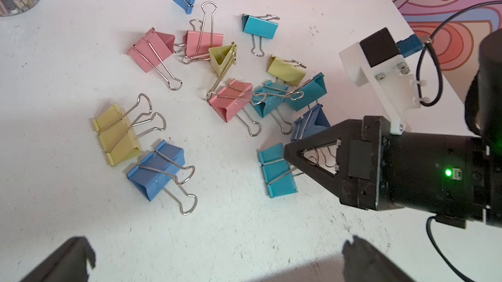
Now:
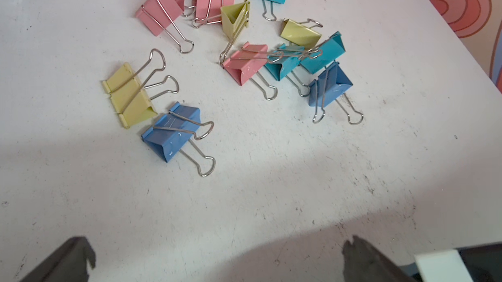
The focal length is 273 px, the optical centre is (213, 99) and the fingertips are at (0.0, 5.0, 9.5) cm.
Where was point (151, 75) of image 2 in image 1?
[138, 118]
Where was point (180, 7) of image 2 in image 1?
[169, 49]
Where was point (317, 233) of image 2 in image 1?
[292, 271]
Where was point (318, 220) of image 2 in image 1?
[294, 258]
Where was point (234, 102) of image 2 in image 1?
[219, 139]
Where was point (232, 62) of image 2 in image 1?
[219, 100]
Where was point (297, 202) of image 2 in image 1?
[274, 240]
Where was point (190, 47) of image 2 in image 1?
[179, 84]
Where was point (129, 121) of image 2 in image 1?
[116, 159]
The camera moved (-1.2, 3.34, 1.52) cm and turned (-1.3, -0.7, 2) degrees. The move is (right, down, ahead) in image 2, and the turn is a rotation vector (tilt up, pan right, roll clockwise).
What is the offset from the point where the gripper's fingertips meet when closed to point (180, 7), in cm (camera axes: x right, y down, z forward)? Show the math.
Same point in image 1: (169, 49)
Lens distortion: small, but non-square pixels can throw off triangulation
Depth by eye ≈ 29.3 cm
Right of the camera ≈ -3.6 cm
Down from the camera ≈ -9.2 cm
Offset = (right, down, depth) − fingertips = (-3.6, -9.2, 29.3) − (0.0, 5.0, 9.5) = (-3.6, -14.2, 19.8) cm
Between the fingers? no
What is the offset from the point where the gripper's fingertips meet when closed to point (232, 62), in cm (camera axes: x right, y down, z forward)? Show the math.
Same point in image 1: (219, 100)
Lens distortion: small, but non-square pixels can throw off triangulation
Depth by eye ≈ 32.4 cm
Right of the camera ≈ 2.3 cm
Down from the camera ≈ -4.1 cm
Offset = (right, down, depth) − fingertips = (2.3, -4.1, 32.4) − (0.0, 5.0, 9.5) = (2.3, -9.1, 22.9) cm
Between the fingers? no
